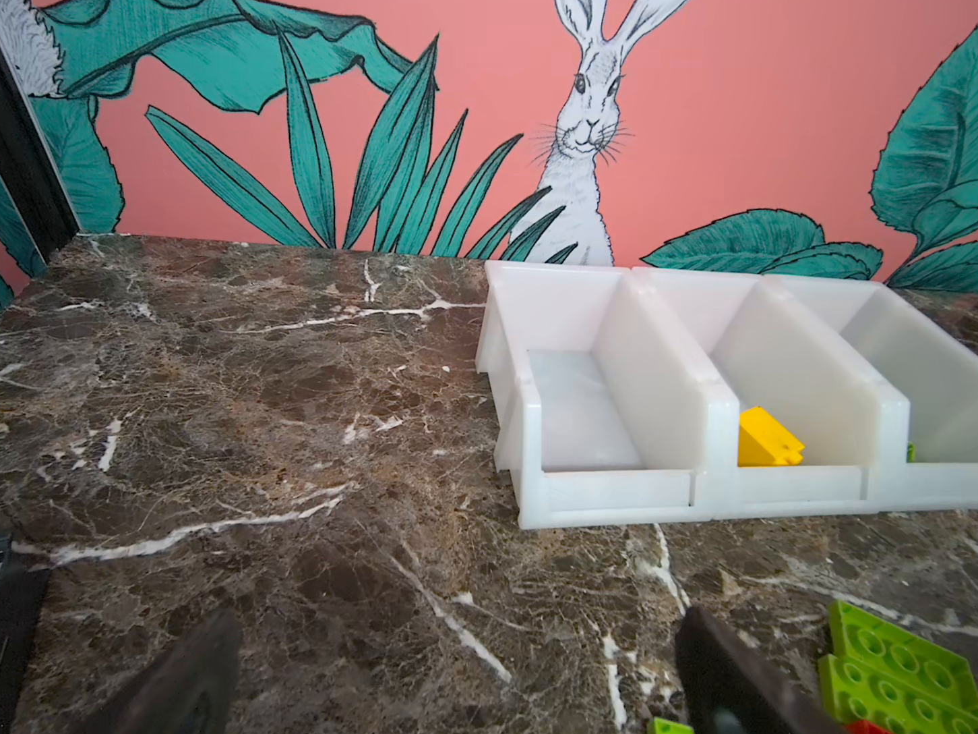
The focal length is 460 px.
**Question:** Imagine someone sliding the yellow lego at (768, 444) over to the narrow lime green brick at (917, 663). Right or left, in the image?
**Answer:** right

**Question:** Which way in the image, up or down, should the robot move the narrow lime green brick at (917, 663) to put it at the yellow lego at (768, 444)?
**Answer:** up

